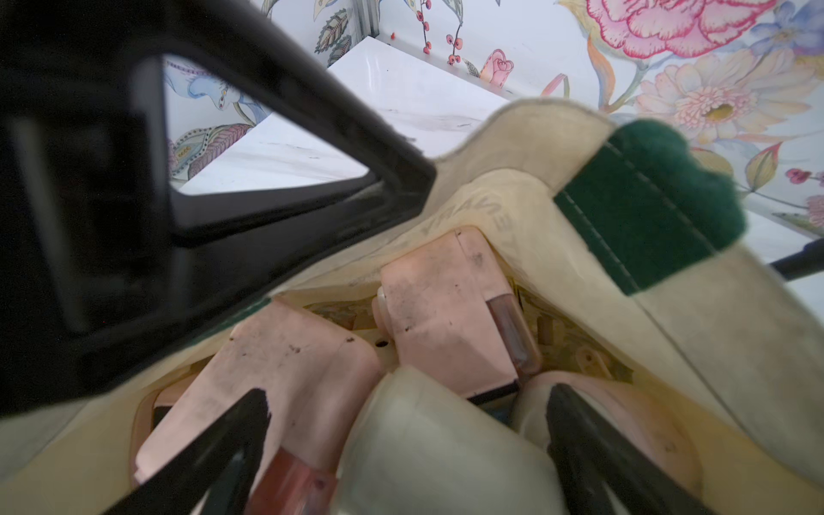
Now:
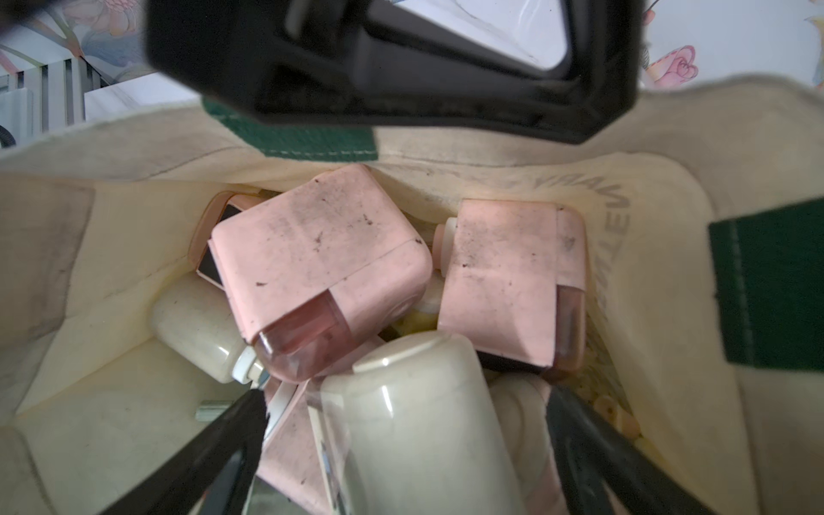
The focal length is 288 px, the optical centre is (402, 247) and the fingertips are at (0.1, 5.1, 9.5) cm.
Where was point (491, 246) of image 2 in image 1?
[420, 298]
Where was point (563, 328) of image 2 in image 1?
[510, 337]
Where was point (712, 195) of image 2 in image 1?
[540, 177]
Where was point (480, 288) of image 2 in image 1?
[429, 342]
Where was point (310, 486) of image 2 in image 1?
out of view
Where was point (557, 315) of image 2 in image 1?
[499, 329]
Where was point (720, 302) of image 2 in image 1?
[594, 253]
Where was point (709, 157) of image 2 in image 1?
[521, 156]
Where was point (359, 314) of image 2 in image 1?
[323, 450]
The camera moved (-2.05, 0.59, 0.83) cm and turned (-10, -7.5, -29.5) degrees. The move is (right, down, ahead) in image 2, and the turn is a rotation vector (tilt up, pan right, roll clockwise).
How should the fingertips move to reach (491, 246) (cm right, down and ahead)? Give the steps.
Match in image 1: (420, 298)
Lens distortion: small
With the camera's turn undone = (420, 298) rotated by (10, 7.5, 29.5) degrees = (441, 261)
Shift in x = 441 - 491 = -50 px
Pixels from centre = 441 - 402 = 39 px
Depth = (focal length * move right - pixels from centre * move ahead) / shift = (288 * (-2.05) - 39 * 0.83) / (-50) = (-590.4 - 32.37) / (-50) = -622.77 / (-50) = 12.5 cm
Right of the camera = (x - centre x) * depth / focal length = (491 - 402) * 12.5 / 288 = 3.9 cm
Down from the camera = (y - centre y) * depth / focal length = (246 - 247) * 12.5 / 288 = 0.0 cm
From the fingertips = (right, down, depth) - fingertips = (3.9, 0.0, 12.5) - (0.1, 5.1, 9.5) = (3.8, -5.1, 3.0) cm
Is that point where the fingertips would close? no
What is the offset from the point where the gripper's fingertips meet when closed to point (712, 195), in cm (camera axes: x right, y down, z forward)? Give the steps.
Match in image 1: (540, 177)
Lens distortion: small
With the camera's turn undone = (540, 177) rotated by (10, 7.5, 29.5) degrees = (628, 214)
Shift in x = 628 - 712 = -84 px
Pixels from centre = 628 - 402 = 226 px
Depth = (focal length * move right - pixels from centre * move ahead) / shift = (288 * (-2.05) - 226 * 0.83) / (-84) = (-590.4 - 187.58) / (-84) = -777.98 / (-84) = 9.3 cm
Right of the camera ~ 10.0 cm
Down from the camera ~ -1.5 cm
From the fingertips = (right, down, depth) - fingertips = (10.0, -1.5, 9.3) - (0.1, 5.1, 9.5) = (9.9, -6.6, -0.2) cm
Is that point where the fingertips would close? no
